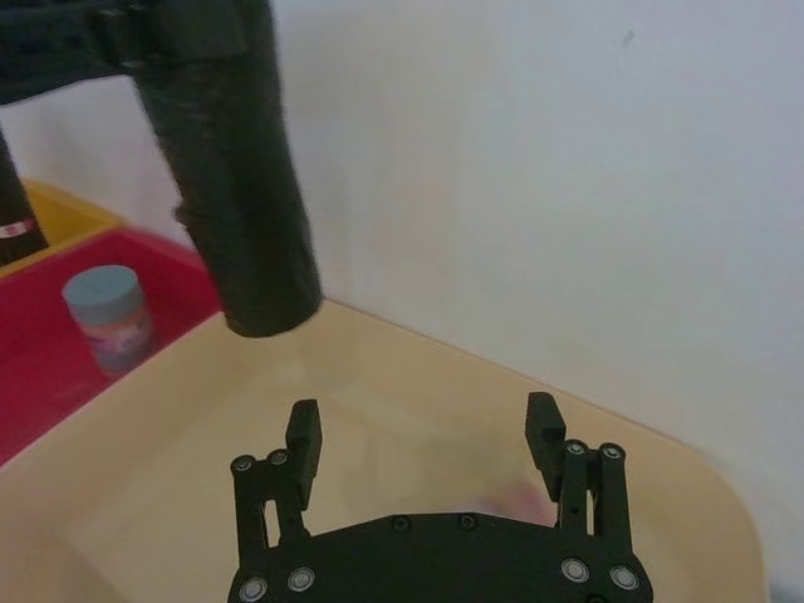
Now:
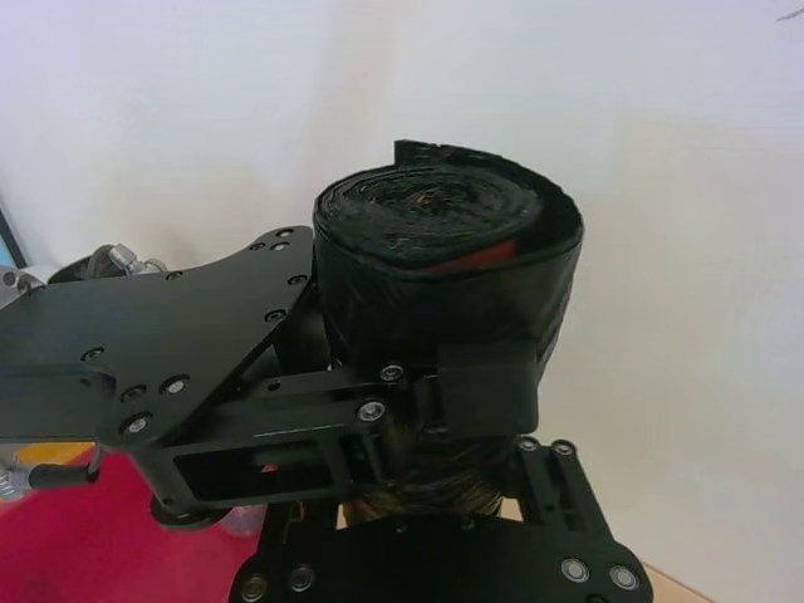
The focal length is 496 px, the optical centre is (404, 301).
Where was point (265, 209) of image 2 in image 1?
hidden
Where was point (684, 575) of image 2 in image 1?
[494, 355]
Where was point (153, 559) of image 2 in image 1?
[32, 402]
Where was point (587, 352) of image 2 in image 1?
[405, 157]
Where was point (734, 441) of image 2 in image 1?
[513, 217]
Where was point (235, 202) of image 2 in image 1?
hidden
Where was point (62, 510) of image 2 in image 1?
out of view
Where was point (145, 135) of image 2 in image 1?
out of view
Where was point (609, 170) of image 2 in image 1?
out of view
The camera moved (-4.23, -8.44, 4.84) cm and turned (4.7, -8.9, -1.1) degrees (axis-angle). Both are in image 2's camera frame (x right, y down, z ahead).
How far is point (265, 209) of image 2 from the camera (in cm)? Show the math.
In image 1: hidden, so can't triangulate
Depth ≈ 35.5 cm
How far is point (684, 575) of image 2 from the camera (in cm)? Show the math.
In image 1: (494, 355)
Lens distortion: small
Without the rotation = (494, 355) rotated by (-4.7, 8.9, 1.1) degrees = (577, 402)
Shift in y = 402 - 575 = -173 px
Pixels from centre = 402 - 301 = 101 px
Depth = (focal length * move down - pixels from centre * move ahead) / shift = (496 * (-8.44) - 101 * 4.84) / (-173) = (-4186.24 - 488.84) / (-173) = -4675.08 / (-173) = 27.0 cm
